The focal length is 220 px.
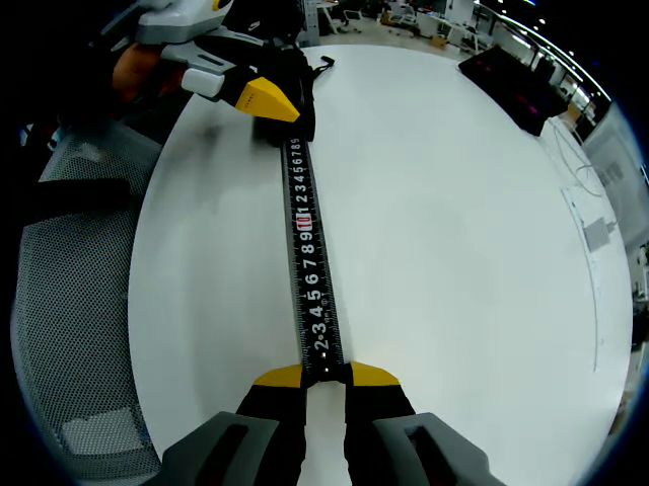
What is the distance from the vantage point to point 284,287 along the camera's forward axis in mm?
144

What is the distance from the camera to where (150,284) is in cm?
15.0

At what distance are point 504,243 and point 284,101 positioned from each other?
221mm

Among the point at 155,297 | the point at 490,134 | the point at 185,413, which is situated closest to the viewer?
the point at 185,413

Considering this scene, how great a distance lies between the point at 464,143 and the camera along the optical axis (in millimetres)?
181

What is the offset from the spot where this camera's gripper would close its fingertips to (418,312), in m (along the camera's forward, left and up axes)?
(0.009, -0.058, 0.025)

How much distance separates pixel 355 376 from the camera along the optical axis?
0.09 m

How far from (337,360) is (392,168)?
15.7 centimetres

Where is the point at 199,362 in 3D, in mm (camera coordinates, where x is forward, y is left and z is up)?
(129, 96, -79)

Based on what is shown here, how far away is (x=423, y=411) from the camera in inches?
4.40

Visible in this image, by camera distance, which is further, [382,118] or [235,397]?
[382,118]

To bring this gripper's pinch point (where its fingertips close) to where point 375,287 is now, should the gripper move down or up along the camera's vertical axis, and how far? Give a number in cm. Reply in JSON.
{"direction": "up", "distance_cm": 4.3}

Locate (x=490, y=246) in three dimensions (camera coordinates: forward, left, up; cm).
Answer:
(14.5, -14.0, 1.1)

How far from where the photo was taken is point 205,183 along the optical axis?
179 millimetres

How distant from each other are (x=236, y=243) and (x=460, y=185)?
202 millimetres

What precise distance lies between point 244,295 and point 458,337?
15.7cm

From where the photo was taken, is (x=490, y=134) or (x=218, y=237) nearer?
(x=218, y=237)

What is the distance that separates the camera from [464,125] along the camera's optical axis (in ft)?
0.63

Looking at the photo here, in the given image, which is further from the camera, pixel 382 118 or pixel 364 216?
pixel 382 118

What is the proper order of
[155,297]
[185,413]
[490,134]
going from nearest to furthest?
[185,413]
[155,297]
[490,134]

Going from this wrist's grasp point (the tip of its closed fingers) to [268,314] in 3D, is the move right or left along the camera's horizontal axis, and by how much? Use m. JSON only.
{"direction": "left", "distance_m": 0.043}

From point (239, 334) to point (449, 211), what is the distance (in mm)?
189

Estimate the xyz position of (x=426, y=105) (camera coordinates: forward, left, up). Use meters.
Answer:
(0.203, -0.129, 0.198)

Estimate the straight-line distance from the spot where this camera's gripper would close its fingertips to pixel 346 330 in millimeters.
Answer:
19

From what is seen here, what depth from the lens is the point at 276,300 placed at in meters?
0.14

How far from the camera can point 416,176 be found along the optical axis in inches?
6.55

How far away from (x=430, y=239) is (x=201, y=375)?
20.3cm
